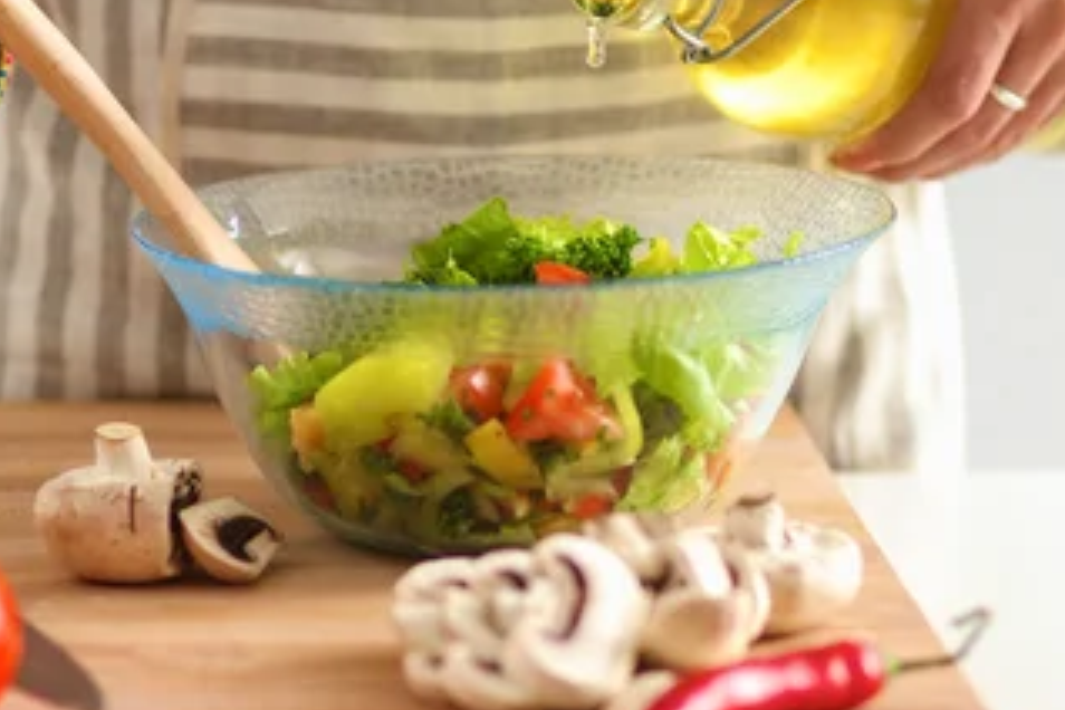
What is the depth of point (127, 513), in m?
1.561
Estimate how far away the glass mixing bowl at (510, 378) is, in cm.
156.6
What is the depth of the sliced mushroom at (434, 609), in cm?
144.7
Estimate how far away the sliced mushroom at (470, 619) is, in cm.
143.5
